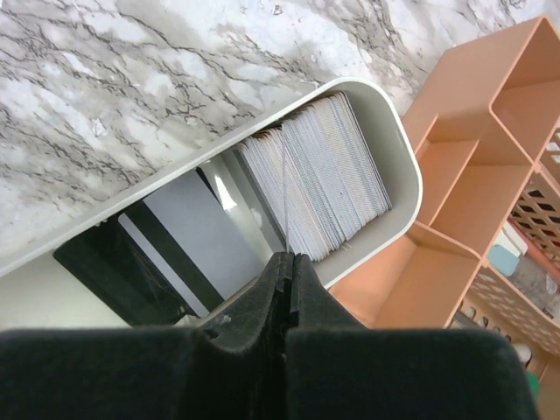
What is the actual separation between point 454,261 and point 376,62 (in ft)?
0.55

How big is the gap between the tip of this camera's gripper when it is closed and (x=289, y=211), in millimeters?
81

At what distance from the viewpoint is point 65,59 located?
0.23 metres

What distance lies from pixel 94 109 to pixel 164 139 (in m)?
0.04

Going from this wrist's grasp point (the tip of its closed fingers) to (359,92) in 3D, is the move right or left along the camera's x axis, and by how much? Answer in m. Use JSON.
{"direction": "right", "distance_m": 0.042}

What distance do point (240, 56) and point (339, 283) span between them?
17.9 cm

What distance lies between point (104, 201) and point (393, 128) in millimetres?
179

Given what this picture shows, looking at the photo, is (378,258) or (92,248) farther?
(378,258)

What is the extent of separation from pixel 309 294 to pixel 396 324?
0.659 ft

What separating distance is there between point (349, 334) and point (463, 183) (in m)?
0.30

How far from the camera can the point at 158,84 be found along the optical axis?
0.25 metres

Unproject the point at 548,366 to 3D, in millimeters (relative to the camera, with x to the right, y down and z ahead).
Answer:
(298, 174, 396)

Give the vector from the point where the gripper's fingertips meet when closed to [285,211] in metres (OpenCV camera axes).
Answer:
(-0.002, -0.019, 0.078)

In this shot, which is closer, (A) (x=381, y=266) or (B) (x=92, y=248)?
(B) (x=92, y=248)

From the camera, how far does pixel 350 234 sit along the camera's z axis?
0.801 feet

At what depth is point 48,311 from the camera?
0.24 metres

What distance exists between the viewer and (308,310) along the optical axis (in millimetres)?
87

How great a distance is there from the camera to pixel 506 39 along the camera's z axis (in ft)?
0.85

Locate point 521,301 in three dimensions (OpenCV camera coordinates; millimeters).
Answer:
(185, 70, 277)

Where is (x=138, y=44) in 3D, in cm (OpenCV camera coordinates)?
(-8.7, -10.3, 24.1)

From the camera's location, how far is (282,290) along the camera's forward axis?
10.4 cm

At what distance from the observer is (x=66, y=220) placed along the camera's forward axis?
239 mm

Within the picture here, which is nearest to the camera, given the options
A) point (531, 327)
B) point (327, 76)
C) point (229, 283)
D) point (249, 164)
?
point (249, 164)

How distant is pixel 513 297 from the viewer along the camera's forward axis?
0.28m

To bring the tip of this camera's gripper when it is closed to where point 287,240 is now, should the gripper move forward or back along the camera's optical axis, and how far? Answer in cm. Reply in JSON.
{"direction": "forward", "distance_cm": 8.2}

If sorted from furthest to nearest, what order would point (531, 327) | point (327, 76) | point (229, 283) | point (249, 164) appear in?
point (531, 327) > point (327, 76) > point (229, 283) > point (249, 164)

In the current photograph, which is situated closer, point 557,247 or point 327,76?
point 327,76
